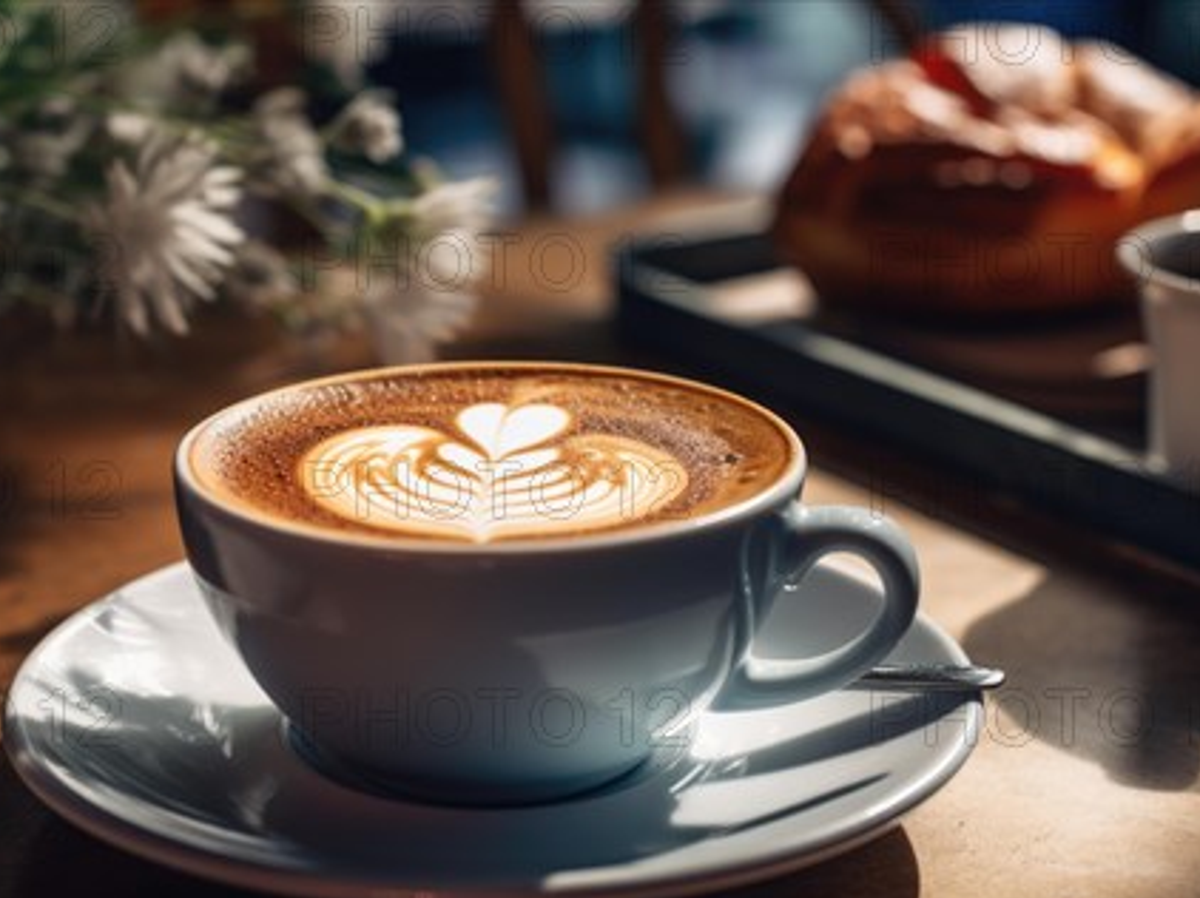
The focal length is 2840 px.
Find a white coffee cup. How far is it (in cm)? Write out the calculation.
Position in the image: (524, 620)
Opposite edges: (217, 620), (911, 615)
Size in pixels = √((911 − 217)² + (620 − 615)²) = 694 px
Actual size ≈ 10.9 cm
Distance from the camera = focal length × actual size / size in pixels = 2840 × 10.9 / 694 = 44.6 cm
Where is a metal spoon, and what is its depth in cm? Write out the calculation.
Position in the image: (931, 677)
Opposite edges: (854, 683), (1005, 677)
Size in pixels = √((1005 − 854)² + (683 − 677)²) = 151 px
Actual size ≈ 2.5 cm
Distance from the camera = focal length × actual size / size in pixels = 2840 × 2.5 / 151 = 47.0 cm
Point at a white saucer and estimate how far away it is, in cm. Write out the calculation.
Position in the image: (319, 836)
Opposite edges: (12, 760), (934, 785)
Size in pixels = √((934 − 12)² + (785 − 760)²) = 922 px
Actual size ≈ 14.7 cm
Distance from the camera = focal length × actual size / size in pixels = 2840 × 14.7 / 922 = 45.3 cm
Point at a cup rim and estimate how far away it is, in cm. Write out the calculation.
Position in the image: (507, 547)
Opposite edges: (177, 473), (803, 473)
Size in pixels = 803 − 177 = 626 px
Actual size ≈ 10.0 cm
Distance from the camera = focal length × actual size / size in pixels = 2840 × 10.0 / 626 = 45.4 cm
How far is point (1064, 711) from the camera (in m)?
0.517
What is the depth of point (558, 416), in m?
0.505
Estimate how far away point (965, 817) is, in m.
0.475
